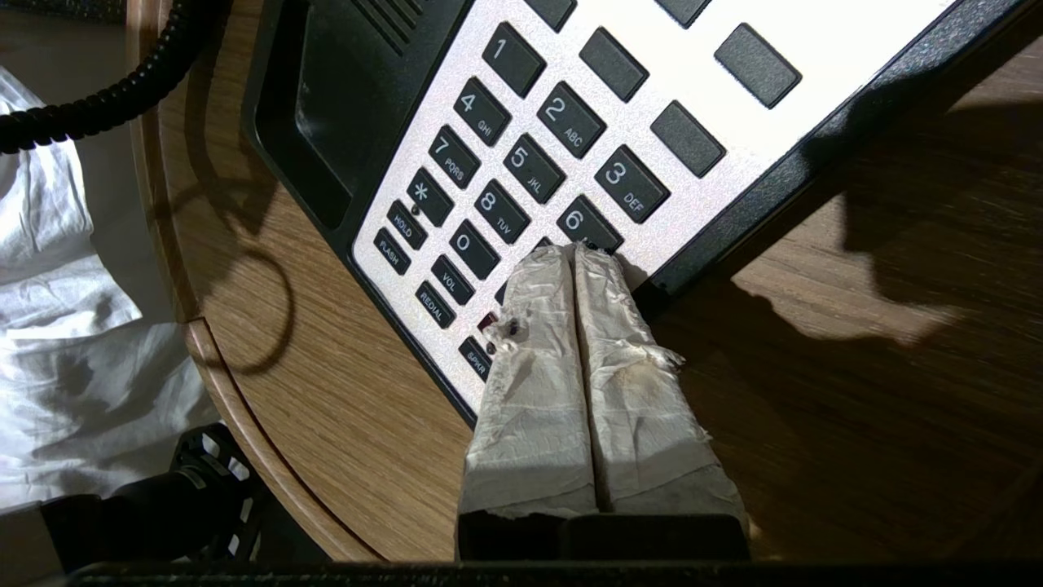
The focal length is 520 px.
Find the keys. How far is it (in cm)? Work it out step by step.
Position in the image: (522, 170)
Edges: (513, 147), (554, 191)
Apparent span = sqrt((554 - 513)^2 + (191 - 147)^2) = 60 px
Physical span ≈ 1.5 cm
Distance = focal length * physical span / apparent span = 520 * 1.5 / 60 = 13.0 cm
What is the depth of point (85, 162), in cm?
50.2
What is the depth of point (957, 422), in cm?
12.0
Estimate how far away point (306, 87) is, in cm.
18.9
